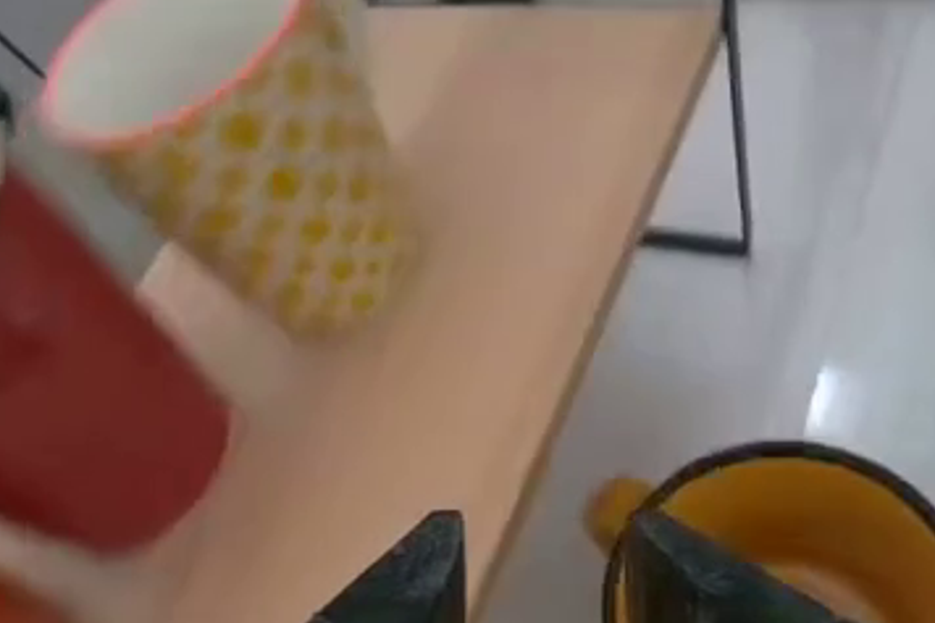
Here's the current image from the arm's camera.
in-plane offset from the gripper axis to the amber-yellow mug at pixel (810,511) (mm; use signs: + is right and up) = 108, -79
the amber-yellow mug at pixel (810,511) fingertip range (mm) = 219
